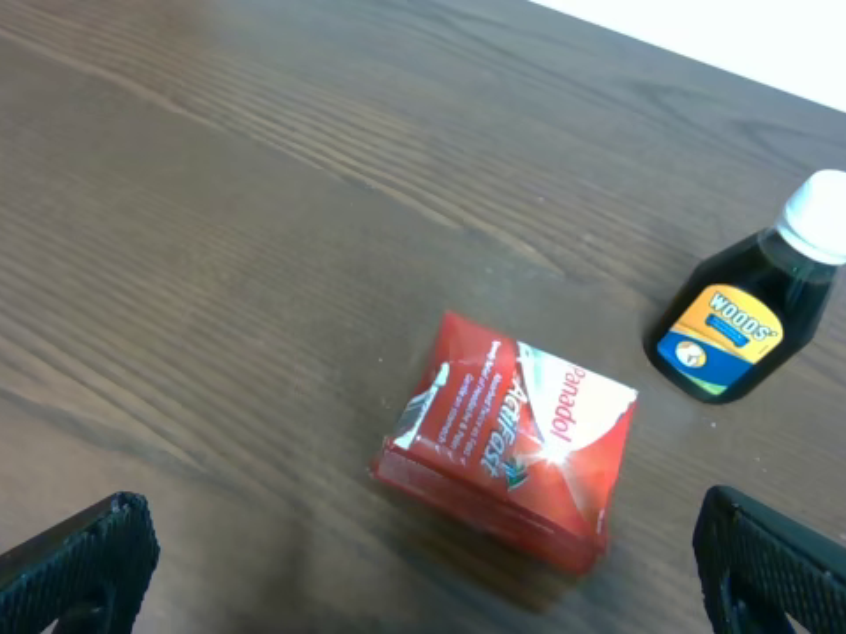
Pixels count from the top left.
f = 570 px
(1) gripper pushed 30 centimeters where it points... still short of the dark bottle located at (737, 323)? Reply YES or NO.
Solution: NO.
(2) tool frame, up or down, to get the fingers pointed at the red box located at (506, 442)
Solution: down
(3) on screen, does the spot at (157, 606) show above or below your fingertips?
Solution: Below.
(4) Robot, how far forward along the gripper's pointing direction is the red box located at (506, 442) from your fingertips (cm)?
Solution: 9.3
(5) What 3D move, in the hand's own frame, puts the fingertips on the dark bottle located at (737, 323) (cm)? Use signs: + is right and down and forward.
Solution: 13.5, 3.3, 13.9
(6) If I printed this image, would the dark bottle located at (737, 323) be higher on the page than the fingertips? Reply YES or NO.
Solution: YES.
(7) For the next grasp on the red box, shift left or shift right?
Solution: right
